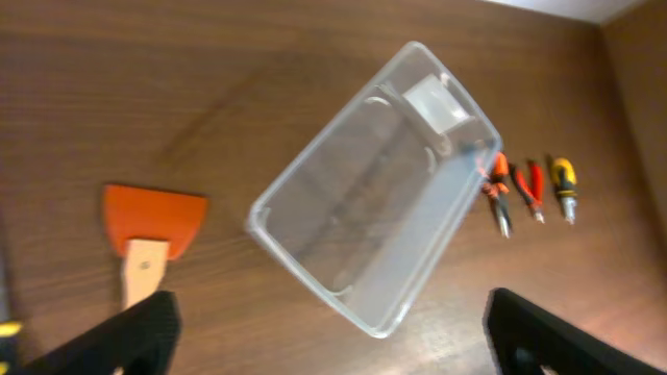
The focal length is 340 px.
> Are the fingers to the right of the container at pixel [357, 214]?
No
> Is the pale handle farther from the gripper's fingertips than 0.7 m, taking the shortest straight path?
No
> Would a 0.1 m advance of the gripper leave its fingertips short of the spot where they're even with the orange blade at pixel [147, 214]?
Yes
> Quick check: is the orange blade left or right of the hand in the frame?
Left
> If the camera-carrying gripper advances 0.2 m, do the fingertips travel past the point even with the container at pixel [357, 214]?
No
